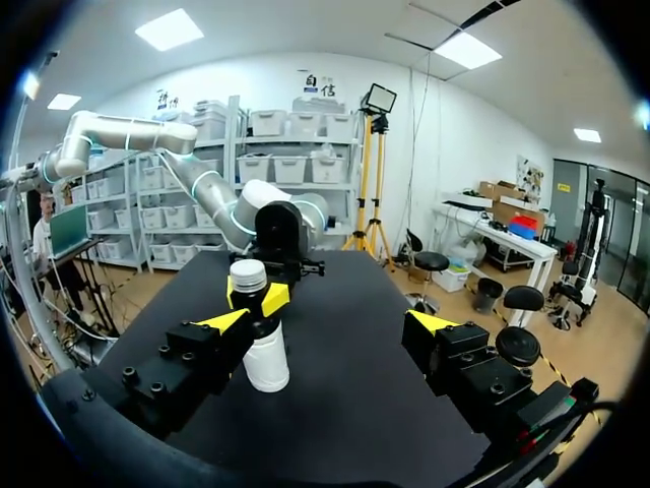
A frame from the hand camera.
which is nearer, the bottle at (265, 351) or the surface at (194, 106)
The bottle at (265, 351).
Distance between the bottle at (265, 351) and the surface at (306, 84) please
2.49 m.
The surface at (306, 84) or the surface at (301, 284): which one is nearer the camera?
The surface at (301, 284).
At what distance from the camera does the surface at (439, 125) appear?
2.16 m.
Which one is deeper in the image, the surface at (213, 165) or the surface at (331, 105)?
The surface at (331, 105).
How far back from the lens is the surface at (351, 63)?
1.84 m.
